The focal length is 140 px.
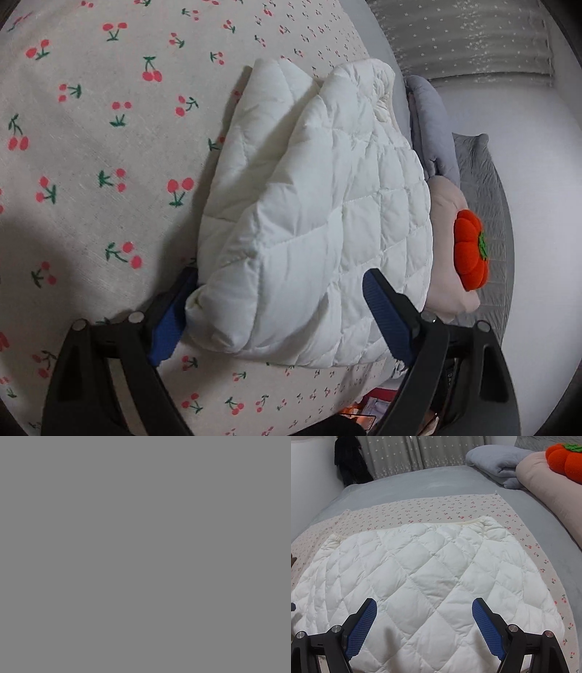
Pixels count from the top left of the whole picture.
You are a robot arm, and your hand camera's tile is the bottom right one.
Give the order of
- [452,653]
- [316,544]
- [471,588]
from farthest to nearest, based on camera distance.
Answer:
[316,544], [471,588], [452,653]

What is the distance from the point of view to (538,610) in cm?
14.1

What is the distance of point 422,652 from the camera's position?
0.405ft

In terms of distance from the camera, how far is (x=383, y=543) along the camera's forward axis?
0.224 m

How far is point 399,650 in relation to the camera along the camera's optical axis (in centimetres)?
12.1

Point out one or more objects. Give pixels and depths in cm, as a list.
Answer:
- folded white jacket (424,584): 16.9 cm
- cherry sheet (535,547): 27.2 cm

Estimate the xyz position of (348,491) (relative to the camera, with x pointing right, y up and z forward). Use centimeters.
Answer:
(-85.5, 63.2, 109.0)

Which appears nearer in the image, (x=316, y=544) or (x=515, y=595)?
(x=515, y=595)

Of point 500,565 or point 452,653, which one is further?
point 500,565

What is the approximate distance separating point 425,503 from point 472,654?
50.5cm

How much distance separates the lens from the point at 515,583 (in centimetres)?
17.7

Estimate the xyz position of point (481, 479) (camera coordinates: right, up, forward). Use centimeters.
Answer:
(27.5, 44.8, 73.0)

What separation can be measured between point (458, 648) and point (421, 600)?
0.071 metres

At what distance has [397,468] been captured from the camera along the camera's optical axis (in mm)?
1797

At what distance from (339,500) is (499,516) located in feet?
3.839

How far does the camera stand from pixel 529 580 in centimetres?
17.4

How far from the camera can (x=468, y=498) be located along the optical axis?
1.687ft

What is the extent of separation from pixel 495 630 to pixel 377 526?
0.444 metres
